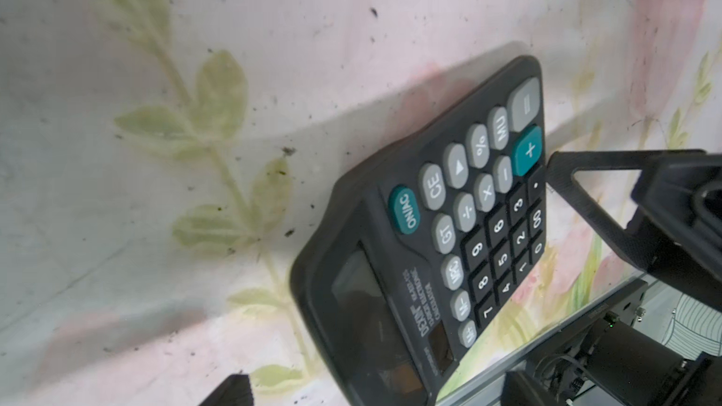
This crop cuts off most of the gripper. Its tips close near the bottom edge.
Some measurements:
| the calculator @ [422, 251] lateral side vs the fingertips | right |
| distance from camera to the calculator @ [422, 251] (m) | 0.121 |
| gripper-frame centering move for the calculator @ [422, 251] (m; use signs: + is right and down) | 0.017, -0.021 |
